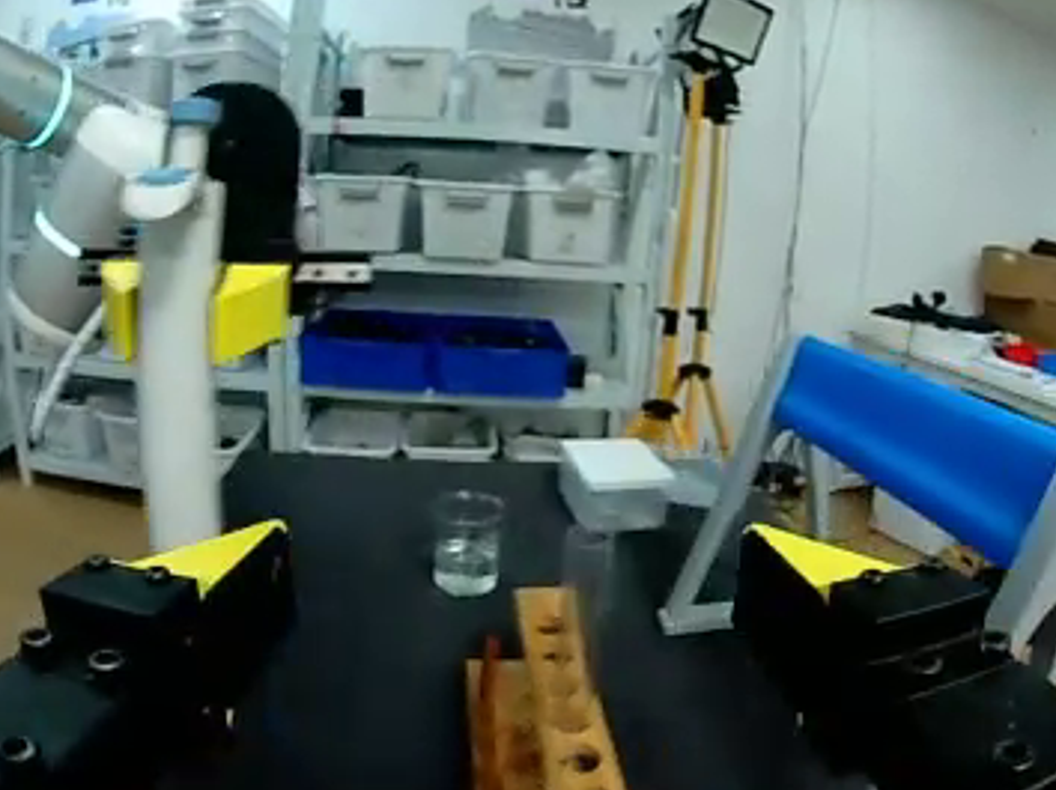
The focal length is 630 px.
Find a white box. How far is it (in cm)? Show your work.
Position in the image: (463, 213)
Opposite edges: (425, 219), (509, 223)
Apparent size = sqrt((509 - 425)^2 + (223 - 219)^2) = 84 px
Physical size ≈ 24.7 cm
Depth = focal length * physical size / apparent size = 630 * 24.7 / 84 = 185.2 cm
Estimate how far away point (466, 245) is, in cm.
187.5
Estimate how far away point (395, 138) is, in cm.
226.6
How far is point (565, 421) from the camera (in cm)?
247.5
